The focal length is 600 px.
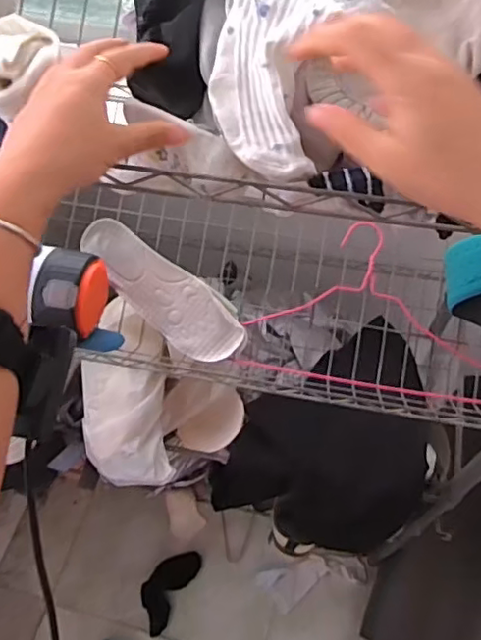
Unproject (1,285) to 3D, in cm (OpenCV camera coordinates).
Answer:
(-13.5, -2.0, 33.8)

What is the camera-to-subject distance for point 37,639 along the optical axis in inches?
57.25

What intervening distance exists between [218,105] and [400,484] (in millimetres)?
664

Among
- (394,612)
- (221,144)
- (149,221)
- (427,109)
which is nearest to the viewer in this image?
(427,109)

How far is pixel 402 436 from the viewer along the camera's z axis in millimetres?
888

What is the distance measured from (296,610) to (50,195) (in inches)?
51.18

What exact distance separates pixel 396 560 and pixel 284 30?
1280 mm

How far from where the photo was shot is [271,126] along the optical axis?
40.9 cm

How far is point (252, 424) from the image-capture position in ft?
3.264

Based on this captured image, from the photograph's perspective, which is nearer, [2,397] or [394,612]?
[2,397]

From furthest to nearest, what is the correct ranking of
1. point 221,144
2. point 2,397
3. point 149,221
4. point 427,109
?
point 149,221 → point 221,144 → point 2,397 → point 427,109

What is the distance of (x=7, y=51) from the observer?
433mm

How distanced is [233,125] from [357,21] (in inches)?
4.96

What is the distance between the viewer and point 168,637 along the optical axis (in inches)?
55.45

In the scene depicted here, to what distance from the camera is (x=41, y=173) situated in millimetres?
354

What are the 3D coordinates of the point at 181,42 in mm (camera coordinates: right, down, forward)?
(-48, -223, 456)

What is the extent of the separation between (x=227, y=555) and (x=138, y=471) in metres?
0.704

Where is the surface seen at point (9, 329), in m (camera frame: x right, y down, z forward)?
(-0.126, 0.004, 0.330)

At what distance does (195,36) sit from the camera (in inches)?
17.85

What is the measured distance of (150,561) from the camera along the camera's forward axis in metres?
1.491

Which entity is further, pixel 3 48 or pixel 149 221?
pixel 149 221

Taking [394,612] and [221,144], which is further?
[394,612]

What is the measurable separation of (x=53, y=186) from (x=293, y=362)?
0.739 meters
